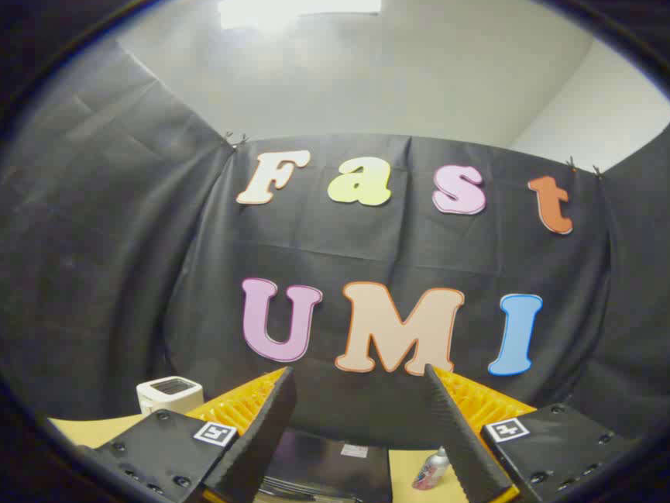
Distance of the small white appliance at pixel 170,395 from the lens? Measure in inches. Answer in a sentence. The small white appliance at pixel 170,395 sits 18.9 in from the camera.
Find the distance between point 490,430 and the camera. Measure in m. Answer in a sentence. The estimated depth of point 490,430 from the camera is 0.052 m.
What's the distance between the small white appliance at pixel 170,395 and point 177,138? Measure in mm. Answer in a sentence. The direct distance between the small white appliance at pixel 170,395 and point 177,138 works out to 1089 mm.
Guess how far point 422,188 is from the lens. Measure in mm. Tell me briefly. Point 422,188 has a depth from the camera of 815 mm.
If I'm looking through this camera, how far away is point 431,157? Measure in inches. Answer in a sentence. In this image, the depth of point 431,157 is roughly 34.0 in.
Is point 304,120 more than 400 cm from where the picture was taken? no
